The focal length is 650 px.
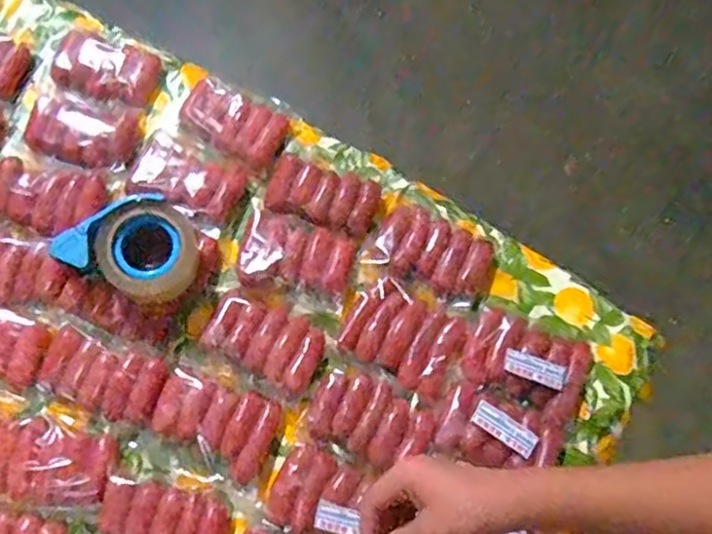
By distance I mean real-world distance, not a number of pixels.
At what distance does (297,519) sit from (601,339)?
0.40 meters

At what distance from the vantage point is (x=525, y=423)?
0.72 meters

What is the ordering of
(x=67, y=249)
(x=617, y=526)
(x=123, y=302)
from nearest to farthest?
1. (x=617, y=526)
2. (x=67, y=249)
3. (x=123, y=302)

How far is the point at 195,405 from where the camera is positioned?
684mm

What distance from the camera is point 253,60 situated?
2.16 m

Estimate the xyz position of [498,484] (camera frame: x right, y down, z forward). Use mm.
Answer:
(111, 172, 520)

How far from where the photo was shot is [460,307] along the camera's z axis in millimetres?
755

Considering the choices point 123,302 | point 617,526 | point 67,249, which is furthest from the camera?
point 123,302

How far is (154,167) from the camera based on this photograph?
762 millimetres

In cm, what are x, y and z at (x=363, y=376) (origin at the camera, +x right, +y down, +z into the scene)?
(0.8, 12.2, 72.4)

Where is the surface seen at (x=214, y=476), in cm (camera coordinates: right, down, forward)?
(-14.9, 22.2, 66.8)

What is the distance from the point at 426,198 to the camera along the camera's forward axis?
815mm

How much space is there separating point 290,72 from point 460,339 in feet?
5.19

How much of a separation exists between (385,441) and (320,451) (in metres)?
0.07

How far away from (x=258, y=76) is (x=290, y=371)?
168.7cm

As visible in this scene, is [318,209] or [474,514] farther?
[318,209]

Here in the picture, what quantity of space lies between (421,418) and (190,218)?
0.35 meters

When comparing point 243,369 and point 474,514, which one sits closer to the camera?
point 474,514

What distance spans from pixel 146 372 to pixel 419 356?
0.30 meters

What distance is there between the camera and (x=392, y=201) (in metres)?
0.81

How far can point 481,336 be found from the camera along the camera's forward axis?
0.74 metres

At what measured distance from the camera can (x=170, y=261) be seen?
0.70 meters

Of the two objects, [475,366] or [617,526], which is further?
[475,366]
